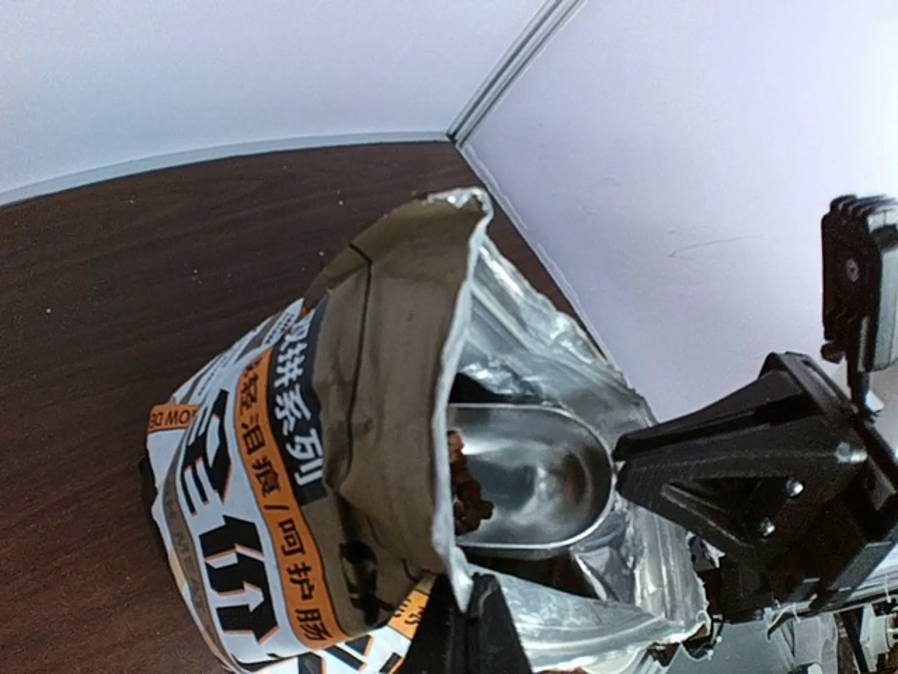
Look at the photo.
<question>Ignoring left-right and up-down, how far ahead of the fingers along the gripper's axis is the shiny metal scoop at pixel x=538, y=462? No need to be exact.</question>
<answer>Looks like 3 in.</answer>
<question>How much do the fingers need to go left or right to get in line with the shiny metal scoop at pixel x=538, y=462? No need to be exact.</question>
<answer>Close to 1 in right.</answer>
